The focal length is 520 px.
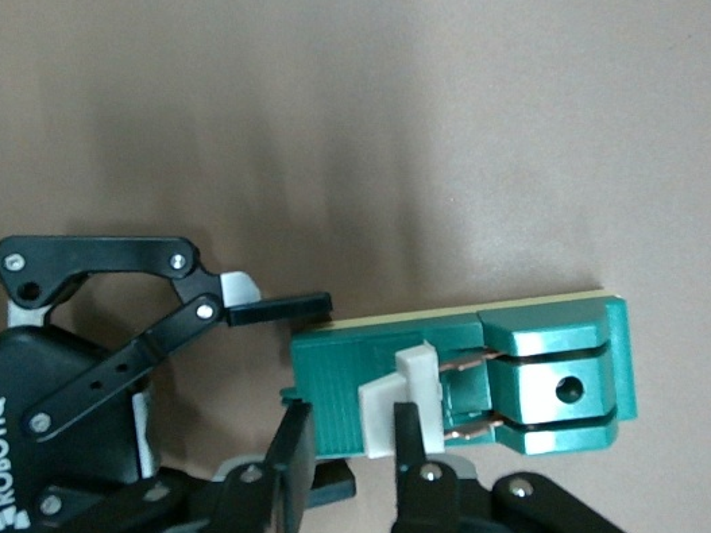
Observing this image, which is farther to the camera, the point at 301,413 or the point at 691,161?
the point at 691,161

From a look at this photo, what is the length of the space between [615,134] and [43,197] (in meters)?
0.233

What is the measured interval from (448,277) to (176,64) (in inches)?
5.46

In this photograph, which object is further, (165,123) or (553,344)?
(165,123)

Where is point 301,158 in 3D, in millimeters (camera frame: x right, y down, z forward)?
(-21, -43, 209)

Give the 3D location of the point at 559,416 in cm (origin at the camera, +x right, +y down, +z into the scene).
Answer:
(6.4, 4.7, 16.0)

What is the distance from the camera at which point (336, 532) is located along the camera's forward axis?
22.2 centimetres

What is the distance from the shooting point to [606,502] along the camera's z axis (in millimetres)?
209

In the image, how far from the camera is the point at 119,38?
21.2 cm

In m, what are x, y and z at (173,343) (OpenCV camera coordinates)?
(-0.060, 0.025, 0.176)

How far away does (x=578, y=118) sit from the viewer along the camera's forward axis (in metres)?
0.197

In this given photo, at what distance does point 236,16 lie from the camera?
0.677 feet

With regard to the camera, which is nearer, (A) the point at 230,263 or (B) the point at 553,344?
(B) the point at 553,344

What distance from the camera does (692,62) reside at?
0.625ft

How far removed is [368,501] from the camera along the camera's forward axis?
0.219 meters

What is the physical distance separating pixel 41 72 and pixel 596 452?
274 mm

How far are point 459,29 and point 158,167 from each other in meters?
0.132

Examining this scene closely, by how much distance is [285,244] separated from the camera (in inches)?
8.35

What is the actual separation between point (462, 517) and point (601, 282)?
0.130 m

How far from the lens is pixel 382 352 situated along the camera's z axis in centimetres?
18.1

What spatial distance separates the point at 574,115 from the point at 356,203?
91 millimetres
